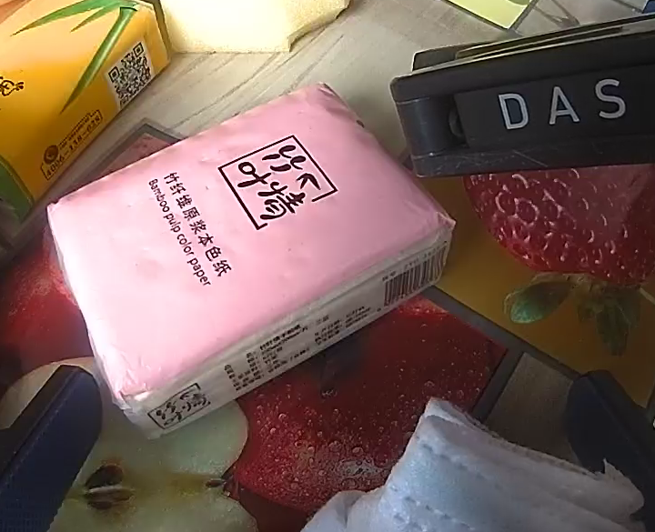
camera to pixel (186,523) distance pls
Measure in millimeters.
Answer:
102 millimeters
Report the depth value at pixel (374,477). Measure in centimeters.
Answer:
10.7 centimeters
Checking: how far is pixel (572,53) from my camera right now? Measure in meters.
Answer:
0.076 meters
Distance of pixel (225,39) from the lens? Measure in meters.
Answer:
0.165 meters
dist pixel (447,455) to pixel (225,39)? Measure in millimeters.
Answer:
140 millimeters
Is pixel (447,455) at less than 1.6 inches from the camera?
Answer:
no
